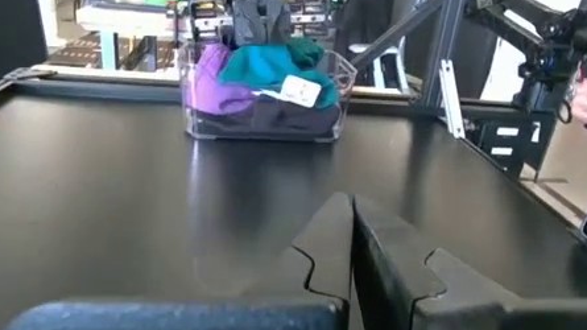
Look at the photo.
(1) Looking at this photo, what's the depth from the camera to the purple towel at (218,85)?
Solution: 59.0 cm
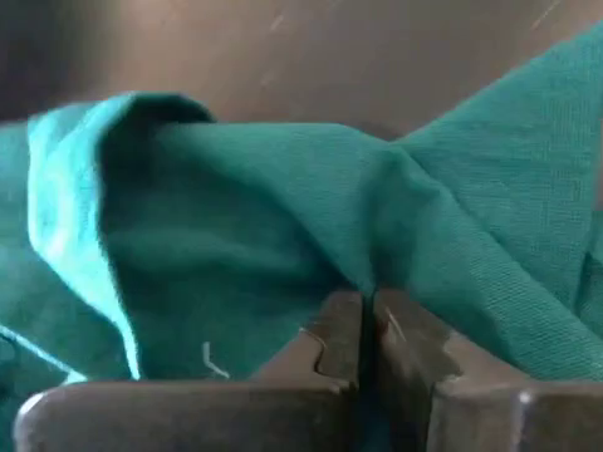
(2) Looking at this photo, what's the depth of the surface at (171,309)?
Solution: 10.0 cm
